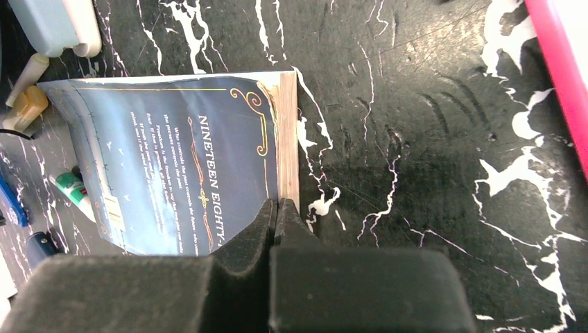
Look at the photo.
Q: Roughly how far is the spot at pixel (x=251, y=189) from the spot at pixel (x=350, y=141) in the actual scene?
A. 2.3 inches
B. 1.1 inches
A: A
Q: Say which is nearer to the lens: the spot at pixel (x=242, y=112) or the spot at pixel (x=552, y=152).
A. the spot at pixel (x=552, y=152)
B. the spot at pixel (x=242, y=112)
A: A
Q: the spot at pixel (x=202, y=152) further than 10 inches from cam
A. Yes
B. No
A: B
Q: Looking at this photo, would you say the spot at pixel (x=245, y=212) is nearer to the camera than the spot at pixel (x=350, y=141)?
A. No
B. Yes
A: A
Q: I want to know how far the spot at pixel (x=251, y=189) is from the camera.
A. 13.2 inches
B. 6.3 inches
A: B
Q: How far do you reckon the spot at pixel (x=202, y=152) is from the spot at pixel (x=245, y=212)?
A. 1.6 inches
B. 0.9 inches
A: A
Q: Using depth, how far is the spot at pixel (x=105, y=14) from the spot at pixel (x=552, y=152)?
A. 7.0 inches
B. 10.8 inches
C. 16.8 inches
A: B
